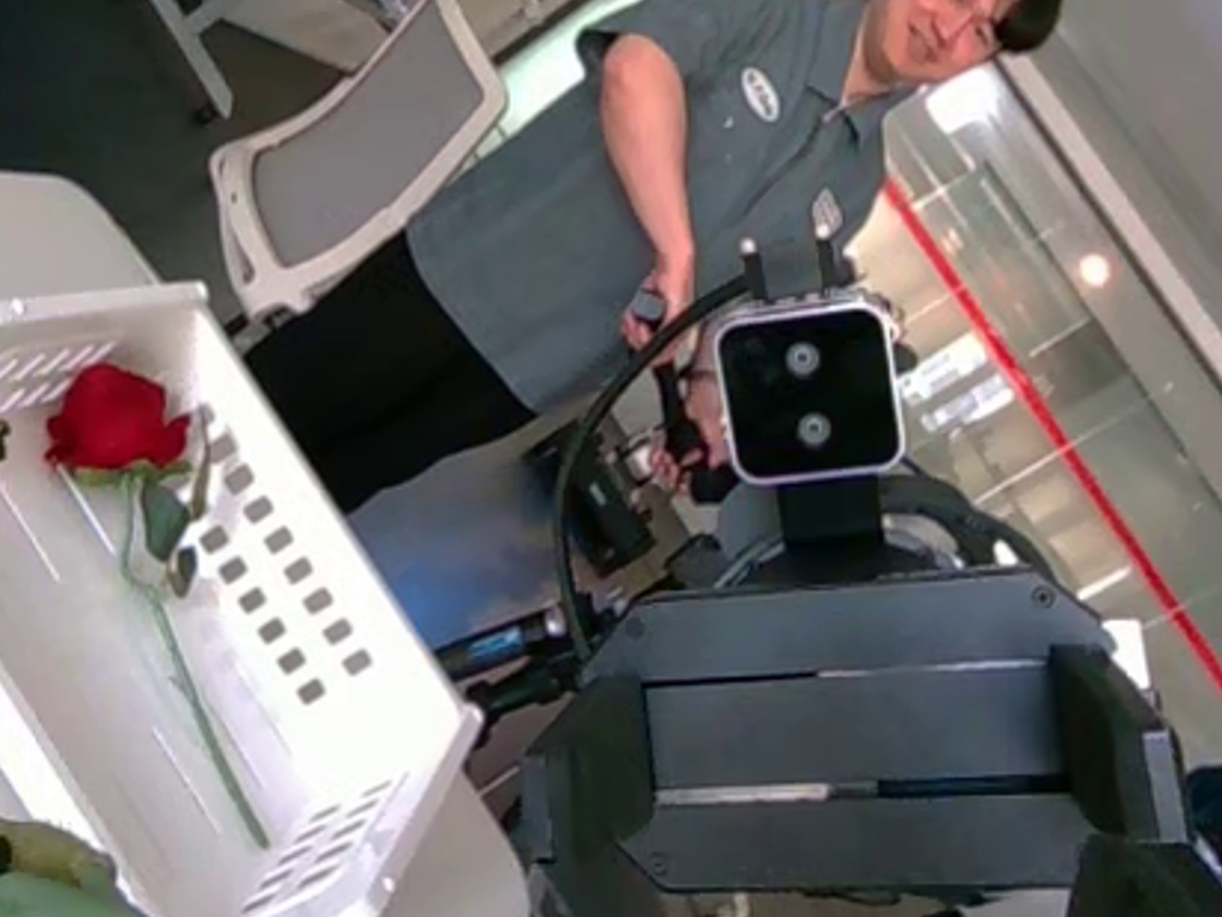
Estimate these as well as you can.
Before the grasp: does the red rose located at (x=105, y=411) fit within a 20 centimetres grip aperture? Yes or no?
yes
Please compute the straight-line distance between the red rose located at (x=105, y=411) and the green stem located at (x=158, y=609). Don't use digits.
thirteen centimetres
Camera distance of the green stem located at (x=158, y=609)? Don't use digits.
seventy-four centimetres
